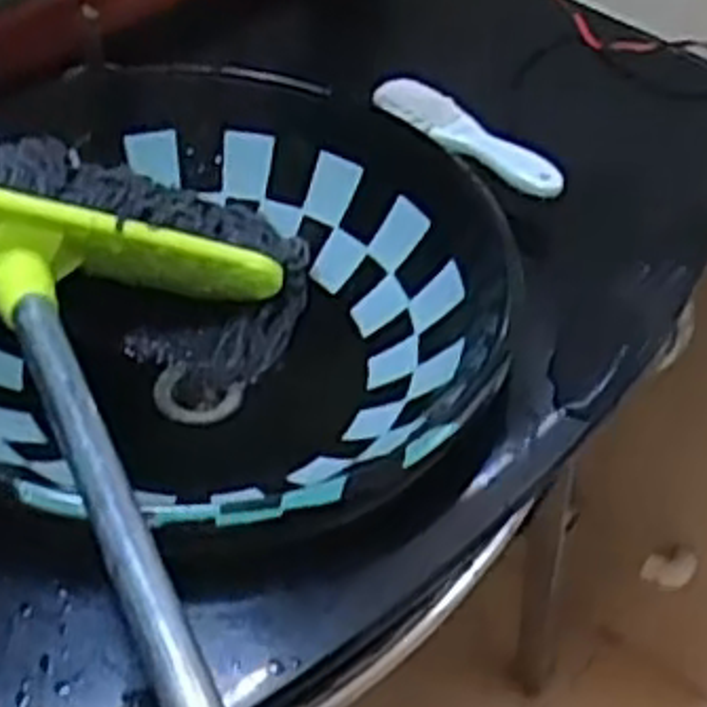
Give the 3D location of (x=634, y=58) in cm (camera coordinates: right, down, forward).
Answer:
(22.0, -22.9, 94.6)

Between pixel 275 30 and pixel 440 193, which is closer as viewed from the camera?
pixel 440 193

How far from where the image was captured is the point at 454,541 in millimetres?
646

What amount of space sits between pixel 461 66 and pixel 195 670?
75.6cm

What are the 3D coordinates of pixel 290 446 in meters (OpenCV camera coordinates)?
(-0.045, 0.067, 0.835)

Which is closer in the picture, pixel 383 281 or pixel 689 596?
pixel 383 281

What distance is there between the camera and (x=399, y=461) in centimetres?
67.2

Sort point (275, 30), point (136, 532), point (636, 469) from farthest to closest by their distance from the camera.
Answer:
point (636, 469) → point (275, 30) → point (136, 532)

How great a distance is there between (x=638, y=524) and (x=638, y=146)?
1.699ft

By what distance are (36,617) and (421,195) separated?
0.39 m

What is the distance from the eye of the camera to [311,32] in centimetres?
108.8

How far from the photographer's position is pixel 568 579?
136.1 cm

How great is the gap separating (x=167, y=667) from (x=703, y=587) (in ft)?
3.12

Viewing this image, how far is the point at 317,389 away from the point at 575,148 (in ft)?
0.99

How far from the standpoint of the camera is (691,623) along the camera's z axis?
133.8 centimetres

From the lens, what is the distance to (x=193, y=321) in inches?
32.61

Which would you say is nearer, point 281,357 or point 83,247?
point 83,247

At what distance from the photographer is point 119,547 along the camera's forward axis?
54.3cm

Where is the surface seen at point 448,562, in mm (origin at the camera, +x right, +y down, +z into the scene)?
(52, 115, 643)

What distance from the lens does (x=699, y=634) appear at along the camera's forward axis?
133.5 centimetres

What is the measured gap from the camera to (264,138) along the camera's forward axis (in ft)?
2.82

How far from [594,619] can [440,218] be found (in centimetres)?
73.1

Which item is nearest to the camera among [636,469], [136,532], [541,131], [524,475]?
[136,532]
